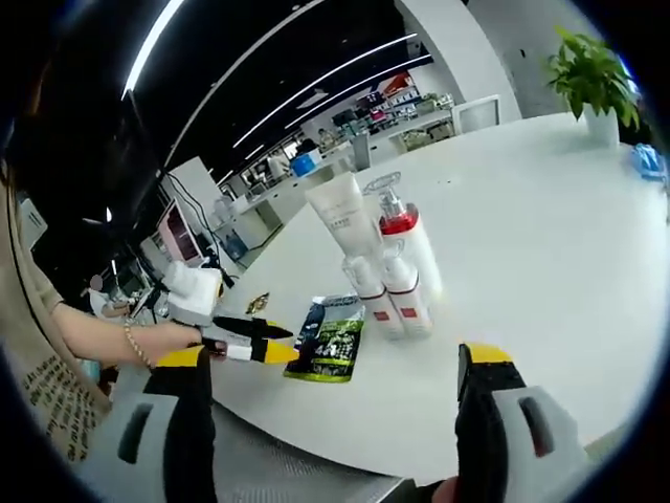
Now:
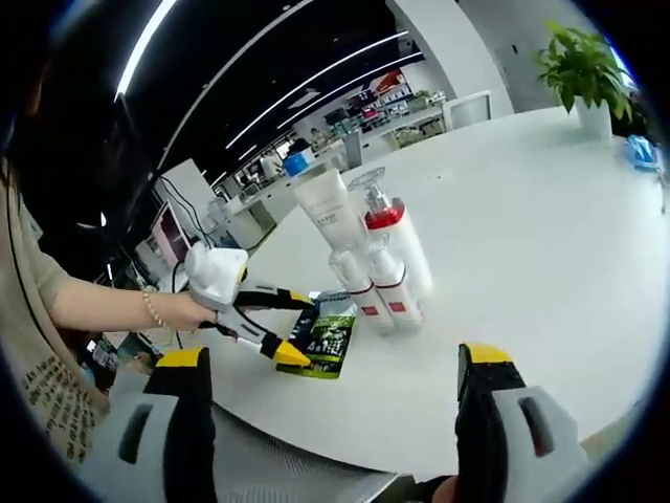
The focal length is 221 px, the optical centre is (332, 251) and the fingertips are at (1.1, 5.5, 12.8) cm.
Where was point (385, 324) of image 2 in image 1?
[395, 329]
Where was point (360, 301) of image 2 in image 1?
[372, 306]
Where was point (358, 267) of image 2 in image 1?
[371, 273]
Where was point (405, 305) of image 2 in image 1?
[417, 311]
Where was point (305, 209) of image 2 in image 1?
[318, 212]
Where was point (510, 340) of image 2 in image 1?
[516, 344]
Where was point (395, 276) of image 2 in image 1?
[408, 282]
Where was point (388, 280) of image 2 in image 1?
[402, 286]
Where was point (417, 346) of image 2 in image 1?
[426, 351]
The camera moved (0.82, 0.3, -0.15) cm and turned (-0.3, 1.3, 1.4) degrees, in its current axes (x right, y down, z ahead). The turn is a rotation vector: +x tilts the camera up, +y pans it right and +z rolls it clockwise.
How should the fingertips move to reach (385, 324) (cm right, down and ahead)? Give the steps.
Same point in image 1: (395, 329)
Lens distortion: small
Without the rotation = (395, 329) rotated by (0.3, -1.3, -1.4) degrees = (391, 326)
Disparity in x = 391 - 385 = 6 px, too small to triangulate
Estimated depth ≈ 22.9 cm
Right of the camera ≈ 5.8 cm
Down from the camera ≈ 8.0 cm
Offset = (right, down, depth) - fingertips = (5.8, 8.0, 22.9) - (1.1, 5.5, 12.8) = (4.7, 2.5, 10.1) cm
Between the fingers? no
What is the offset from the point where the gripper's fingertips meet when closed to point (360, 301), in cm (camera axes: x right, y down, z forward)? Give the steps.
Same point in image 1: (372, 306)
Lens distortion: small
Without the rotation = (372, 306) rotated by (0.3, -1.3, -1.4) degrees = (368, 304)
Disparity in x = 368 - 360 = 8 px, too small to triangulate
Estimated depth ≈ 21.7 cm
Right of the camera = (x - centre x) * depth / focal length = (360 - 332) * 21.7 / 221 = 2.7 cm
Down from the camera = (y - centre y) * depth / focal length = (301 - 251) * 21.7 / 221 = 4.9 cm
Offset = (right, down, depth) - fingertips = (2.7, 4.9, 21.7) - (1.1, 5.5, 12.8) = (1.6, -0.6, 8.9) cm
Between the fingers? no
